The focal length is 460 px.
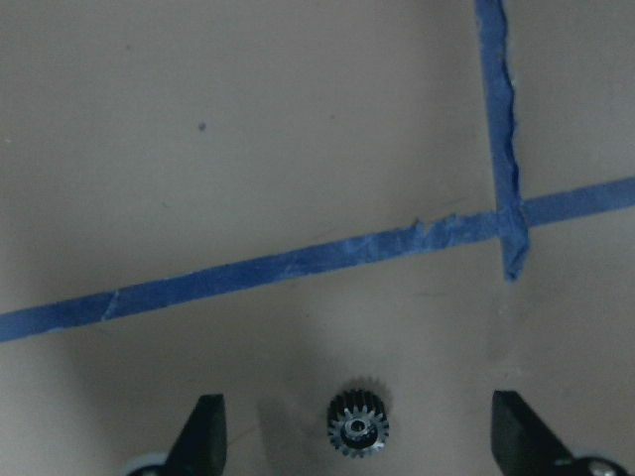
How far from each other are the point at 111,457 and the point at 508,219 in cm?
17.1

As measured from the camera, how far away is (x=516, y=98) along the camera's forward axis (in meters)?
0.146

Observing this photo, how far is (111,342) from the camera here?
0.535 feet

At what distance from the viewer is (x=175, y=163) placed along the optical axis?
0.148 m

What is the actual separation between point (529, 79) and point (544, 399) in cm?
11.7

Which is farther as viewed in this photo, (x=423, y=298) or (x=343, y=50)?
(x=423, y=298)

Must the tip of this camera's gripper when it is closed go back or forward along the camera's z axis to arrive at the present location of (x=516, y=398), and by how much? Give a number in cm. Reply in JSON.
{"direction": "back", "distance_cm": 2.2}

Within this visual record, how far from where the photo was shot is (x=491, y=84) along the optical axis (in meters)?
0.144

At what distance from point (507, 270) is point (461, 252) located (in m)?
0.018

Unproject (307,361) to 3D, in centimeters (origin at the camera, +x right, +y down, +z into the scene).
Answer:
(-0.5, 4.4, 16.7)

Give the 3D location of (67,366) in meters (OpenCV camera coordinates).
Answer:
(-0.091, 0.046, 0.165)

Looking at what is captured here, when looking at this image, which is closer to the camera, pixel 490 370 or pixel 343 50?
pixel 343 50

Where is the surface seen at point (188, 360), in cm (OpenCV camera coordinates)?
(-4.8, 4.3, 16.6)

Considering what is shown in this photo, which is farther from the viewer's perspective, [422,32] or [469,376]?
[469,376]

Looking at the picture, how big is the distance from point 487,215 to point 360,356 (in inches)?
2.63

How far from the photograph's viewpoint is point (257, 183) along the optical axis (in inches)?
5.91

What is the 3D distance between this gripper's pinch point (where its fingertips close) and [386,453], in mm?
35

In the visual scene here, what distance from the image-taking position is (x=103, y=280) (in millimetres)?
157

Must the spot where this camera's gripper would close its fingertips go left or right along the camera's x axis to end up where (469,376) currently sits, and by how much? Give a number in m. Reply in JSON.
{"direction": "right", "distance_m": 0.043}

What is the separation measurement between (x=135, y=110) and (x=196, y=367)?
0.091m

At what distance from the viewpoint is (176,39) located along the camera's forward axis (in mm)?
138

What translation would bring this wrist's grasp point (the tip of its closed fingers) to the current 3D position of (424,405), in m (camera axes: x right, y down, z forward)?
(0.027, 0.005, 0.013)

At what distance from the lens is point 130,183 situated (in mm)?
149

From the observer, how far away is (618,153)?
15.1 centimetres

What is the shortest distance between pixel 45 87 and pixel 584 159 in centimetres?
17.3
